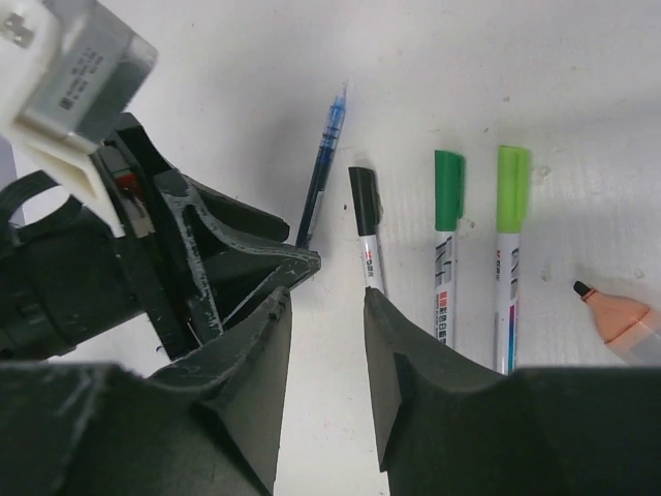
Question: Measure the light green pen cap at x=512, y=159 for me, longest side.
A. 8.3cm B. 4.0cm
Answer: B

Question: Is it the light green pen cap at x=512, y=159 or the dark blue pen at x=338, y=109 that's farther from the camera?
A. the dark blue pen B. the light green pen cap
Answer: A

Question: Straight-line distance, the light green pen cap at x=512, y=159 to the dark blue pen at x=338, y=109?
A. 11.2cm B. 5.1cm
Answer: A

